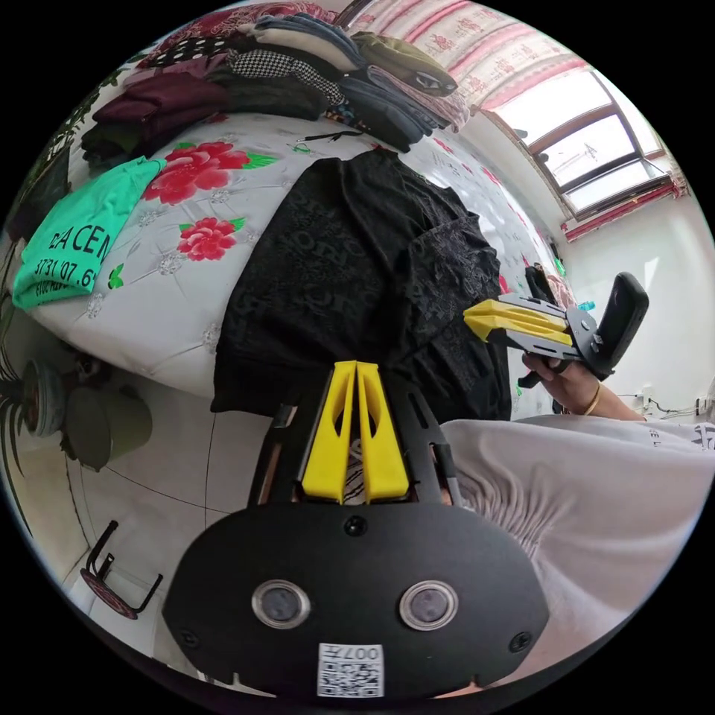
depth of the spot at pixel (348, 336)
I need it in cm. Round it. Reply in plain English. Approximately 23 cm.
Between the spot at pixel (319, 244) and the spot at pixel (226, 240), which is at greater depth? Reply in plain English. The spot at pixel (319, 244) lies farther out.
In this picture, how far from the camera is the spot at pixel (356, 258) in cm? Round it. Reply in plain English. 26 cm, roughly.
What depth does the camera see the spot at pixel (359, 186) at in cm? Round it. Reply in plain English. Its depth is about 29 cm.
